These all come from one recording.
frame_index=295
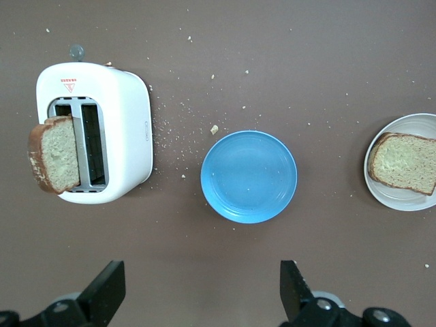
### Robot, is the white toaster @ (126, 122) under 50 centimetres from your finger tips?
Yep.

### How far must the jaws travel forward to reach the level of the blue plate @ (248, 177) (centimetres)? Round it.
Approx. 40 centimetres.

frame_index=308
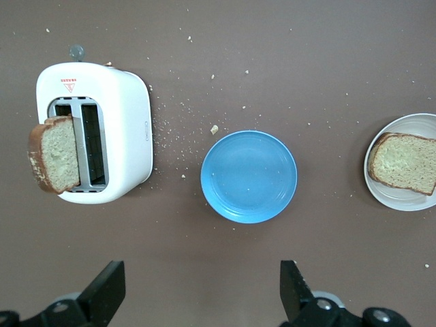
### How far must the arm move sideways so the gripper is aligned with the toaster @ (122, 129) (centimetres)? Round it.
14 centimetres to the left.

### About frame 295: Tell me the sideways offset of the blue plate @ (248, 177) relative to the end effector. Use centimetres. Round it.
7 centimetres to the right.

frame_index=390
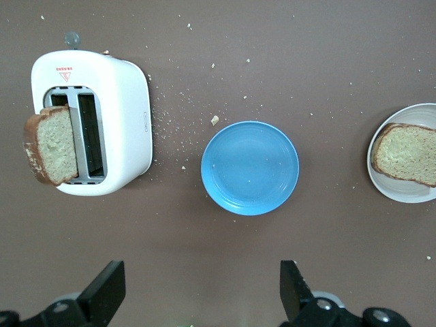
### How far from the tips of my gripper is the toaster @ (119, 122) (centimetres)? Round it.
Approx. 31 centimetres.

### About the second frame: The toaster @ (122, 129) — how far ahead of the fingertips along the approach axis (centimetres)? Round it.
Approx. 26 centimetres.

